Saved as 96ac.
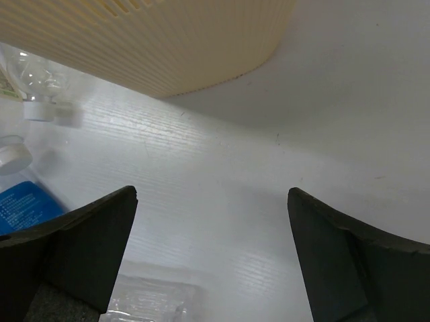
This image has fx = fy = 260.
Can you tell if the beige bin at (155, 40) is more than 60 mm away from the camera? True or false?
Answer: True
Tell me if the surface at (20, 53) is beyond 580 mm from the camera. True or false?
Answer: False
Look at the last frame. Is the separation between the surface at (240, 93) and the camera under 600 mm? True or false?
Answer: True
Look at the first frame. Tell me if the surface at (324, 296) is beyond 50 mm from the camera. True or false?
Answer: True
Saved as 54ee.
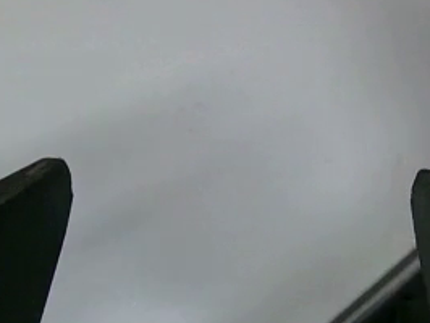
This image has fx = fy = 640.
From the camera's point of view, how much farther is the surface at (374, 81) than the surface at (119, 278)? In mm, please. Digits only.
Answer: 160
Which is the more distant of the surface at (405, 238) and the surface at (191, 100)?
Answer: surface at (405, 238)
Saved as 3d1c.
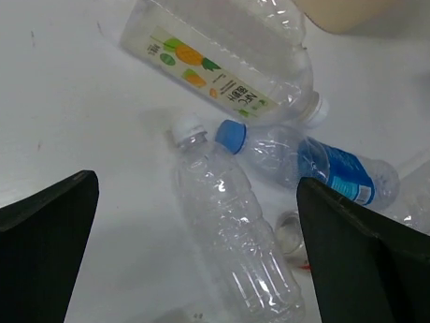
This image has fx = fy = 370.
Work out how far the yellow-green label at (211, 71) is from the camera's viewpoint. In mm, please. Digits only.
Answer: 345
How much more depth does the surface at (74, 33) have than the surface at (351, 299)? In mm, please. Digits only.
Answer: 253
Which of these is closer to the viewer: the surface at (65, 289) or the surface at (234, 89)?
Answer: surface at (65, 289)
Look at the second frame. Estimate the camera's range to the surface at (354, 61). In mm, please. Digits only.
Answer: 587
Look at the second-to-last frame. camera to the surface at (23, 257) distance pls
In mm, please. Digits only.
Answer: 128
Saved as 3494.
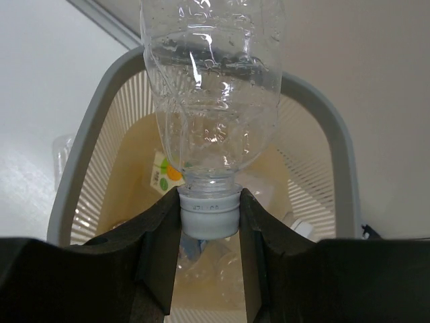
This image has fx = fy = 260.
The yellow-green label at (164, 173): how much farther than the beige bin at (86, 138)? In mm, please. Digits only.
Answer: 119
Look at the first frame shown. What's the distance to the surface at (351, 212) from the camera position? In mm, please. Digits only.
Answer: 301
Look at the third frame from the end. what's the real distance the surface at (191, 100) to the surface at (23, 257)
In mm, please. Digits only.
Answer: 363
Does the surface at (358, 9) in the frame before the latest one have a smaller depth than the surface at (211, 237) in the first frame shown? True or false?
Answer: False
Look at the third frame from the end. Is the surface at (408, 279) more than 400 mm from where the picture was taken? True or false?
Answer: True
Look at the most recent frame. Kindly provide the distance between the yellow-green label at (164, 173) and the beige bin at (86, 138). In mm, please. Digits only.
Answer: 128
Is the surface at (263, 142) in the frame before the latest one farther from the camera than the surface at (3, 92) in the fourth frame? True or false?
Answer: False
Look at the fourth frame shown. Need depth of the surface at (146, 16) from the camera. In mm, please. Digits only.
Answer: 123
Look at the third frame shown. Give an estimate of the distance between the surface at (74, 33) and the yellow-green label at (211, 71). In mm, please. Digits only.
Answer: 139
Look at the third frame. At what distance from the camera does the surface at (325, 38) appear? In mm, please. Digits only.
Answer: 505
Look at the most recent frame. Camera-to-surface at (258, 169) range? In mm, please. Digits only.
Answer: 363
